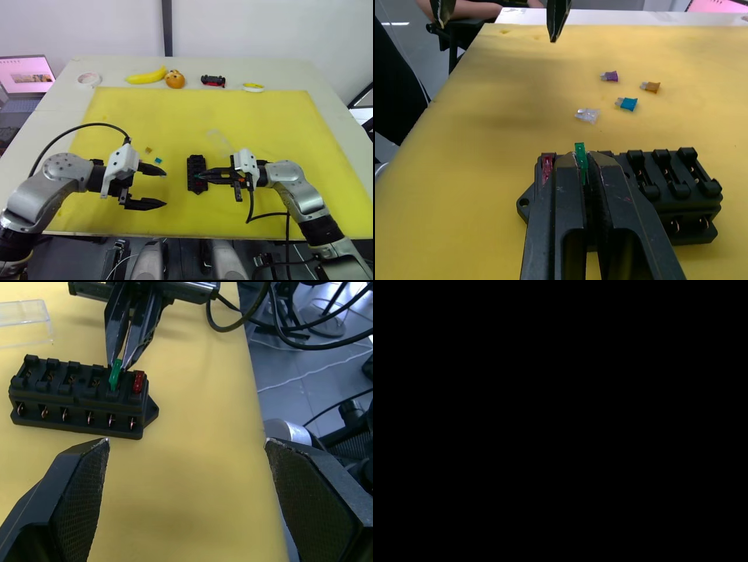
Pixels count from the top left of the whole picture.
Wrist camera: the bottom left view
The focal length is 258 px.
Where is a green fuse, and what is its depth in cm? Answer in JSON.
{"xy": [114, 373], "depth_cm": 17.0}
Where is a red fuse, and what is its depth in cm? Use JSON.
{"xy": [138, 382], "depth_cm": 17.4}
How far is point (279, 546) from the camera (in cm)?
15.4
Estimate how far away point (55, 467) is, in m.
0.072
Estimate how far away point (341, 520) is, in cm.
6.0
